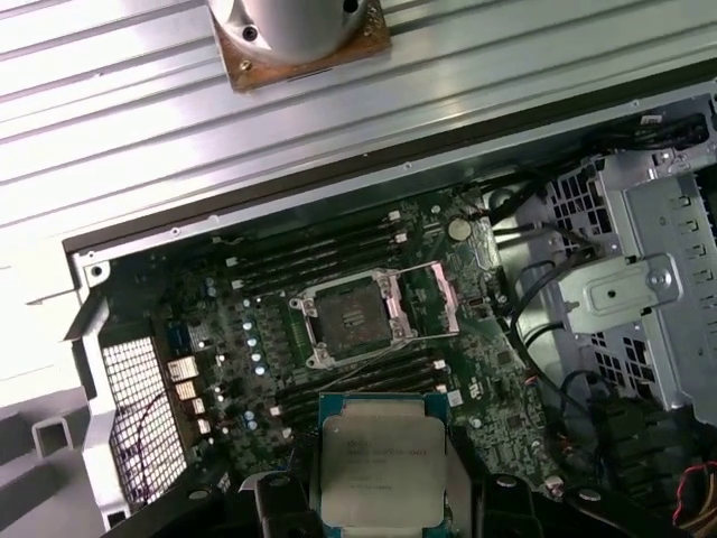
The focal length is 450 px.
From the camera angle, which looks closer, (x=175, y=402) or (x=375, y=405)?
(x=375, y=405)

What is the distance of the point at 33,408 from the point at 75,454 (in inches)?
2.33

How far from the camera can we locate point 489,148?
0.836 feet

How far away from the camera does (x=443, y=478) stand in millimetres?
151

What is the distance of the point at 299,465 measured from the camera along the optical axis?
12.9 cm

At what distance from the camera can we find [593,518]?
0.322ft

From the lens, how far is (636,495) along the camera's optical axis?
329mm

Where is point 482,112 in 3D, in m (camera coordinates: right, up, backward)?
(0.122, 0.155, -0.427)

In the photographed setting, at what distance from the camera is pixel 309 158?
1.393ft

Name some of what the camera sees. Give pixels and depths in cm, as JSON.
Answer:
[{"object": "cpu", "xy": [381, 465], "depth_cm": 15.1}, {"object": "square rust-brown plate", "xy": [376, 45], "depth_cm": 41.7}, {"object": "open socket", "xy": [346, 317], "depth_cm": 39.8}]

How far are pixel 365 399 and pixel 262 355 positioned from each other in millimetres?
257

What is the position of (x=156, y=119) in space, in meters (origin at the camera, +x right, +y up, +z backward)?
(-0.192, 0.148, -0.425)

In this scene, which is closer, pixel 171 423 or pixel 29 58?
pixel 171 423

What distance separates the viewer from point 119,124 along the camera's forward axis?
424 millimetres

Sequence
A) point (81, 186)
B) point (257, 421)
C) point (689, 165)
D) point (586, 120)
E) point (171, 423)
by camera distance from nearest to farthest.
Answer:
1. point (586, 120)
2. point (689, 165)
3. point (171, 423)
4. point (257, 421)
5. point (81, 186)

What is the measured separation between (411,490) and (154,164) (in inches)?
15.33

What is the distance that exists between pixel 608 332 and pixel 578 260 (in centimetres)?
8.4

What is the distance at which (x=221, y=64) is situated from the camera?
42.5 cm
